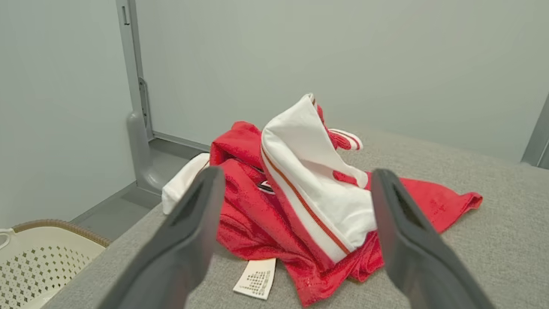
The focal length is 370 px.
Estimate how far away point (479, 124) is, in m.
0.750
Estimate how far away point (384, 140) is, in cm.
50.0
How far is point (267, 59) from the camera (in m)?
0.871
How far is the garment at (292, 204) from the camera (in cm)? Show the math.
Physical size ≈ 13.4 cm
Edges: (279, 115), (308, 304)
Size in the image = sqrt((308 - 279)^2 + (304 - 115)^2) = 191 px
Distance from the camera = focal length * physical size / size in the image = 370 * 13.4 / 191 = 26.0 cm
